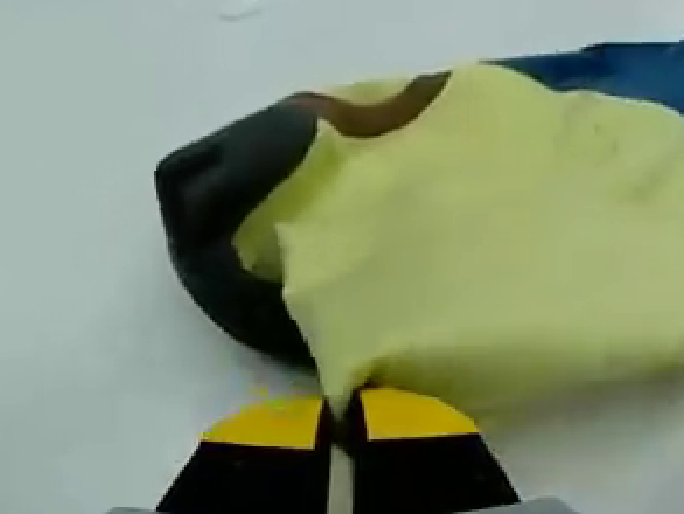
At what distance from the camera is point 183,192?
6.66 inches

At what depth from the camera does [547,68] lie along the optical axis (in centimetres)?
27.9

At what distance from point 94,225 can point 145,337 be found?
0.239 feet

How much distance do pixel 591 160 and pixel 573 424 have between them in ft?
0.398

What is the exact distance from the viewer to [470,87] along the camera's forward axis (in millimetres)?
253

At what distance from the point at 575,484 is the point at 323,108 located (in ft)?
0.675

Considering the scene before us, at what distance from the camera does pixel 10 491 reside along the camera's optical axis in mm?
163

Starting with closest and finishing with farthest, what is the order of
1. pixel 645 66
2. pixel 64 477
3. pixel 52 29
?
1. pixel 64 477
2. pixel 645 66
3. pixel 52 29

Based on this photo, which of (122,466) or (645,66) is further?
(645,66)

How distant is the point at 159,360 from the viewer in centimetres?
20.2

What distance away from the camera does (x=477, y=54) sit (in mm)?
312

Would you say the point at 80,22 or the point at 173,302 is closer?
the point at 173,302

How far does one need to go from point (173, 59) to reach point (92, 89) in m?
0.062

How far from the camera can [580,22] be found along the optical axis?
1.124ft

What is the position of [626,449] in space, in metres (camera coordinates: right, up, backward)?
(0.123, -0.089, -0.179)

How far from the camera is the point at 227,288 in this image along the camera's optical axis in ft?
0.552

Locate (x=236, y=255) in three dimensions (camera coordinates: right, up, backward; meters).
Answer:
(-0.038, 0.000, -0.178)

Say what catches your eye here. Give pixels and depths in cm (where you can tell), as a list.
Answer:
- desk [26, 148]: 26.4 cm
- garment [519, 230]
- brown band [367, 117]
